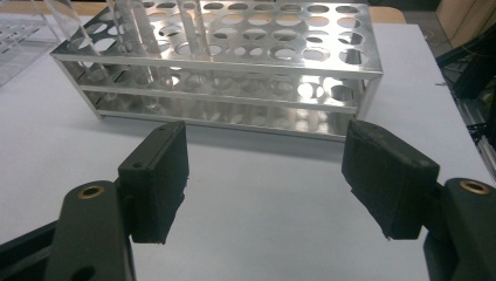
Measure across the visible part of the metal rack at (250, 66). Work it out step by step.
Physical size ≈ 23.9 cm
Opposite edges: (58, 63), (380, 73)
Apparent size = √((380 − 58)² + (73 − 63)²) = 322 px
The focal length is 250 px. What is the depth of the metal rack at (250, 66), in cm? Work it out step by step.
Depth = focal length × physical size ÷ apparent size = 250 × 23.9 ÷ 322 = 18.6 cm
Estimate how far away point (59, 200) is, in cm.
19.6
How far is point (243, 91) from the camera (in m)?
0.191
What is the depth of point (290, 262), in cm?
15.8
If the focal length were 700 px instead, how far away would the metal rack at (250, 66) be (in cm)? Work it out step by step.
Depth = focal length × physical size ÷ apparent size = 700 × 23.9 ÷ 322 = 52.0 cm
